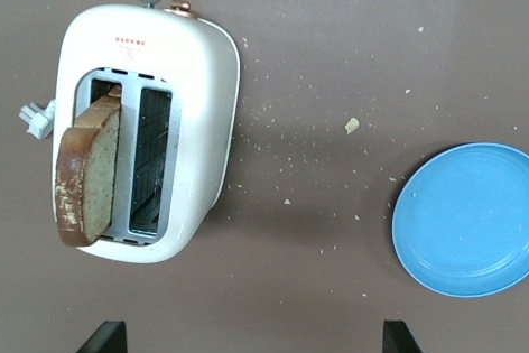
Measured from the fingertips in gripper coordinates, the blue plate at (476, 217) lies 24.8 cm to the right, 3.4 cm down and 36.9 cm forward.
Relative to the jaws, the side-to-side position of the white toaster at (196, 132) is 6.2 cm to the left.
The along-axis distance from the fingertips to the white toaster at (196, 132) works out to 20.4 cm.
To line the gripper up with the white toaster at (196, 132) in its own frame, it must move 7.2 cm up.
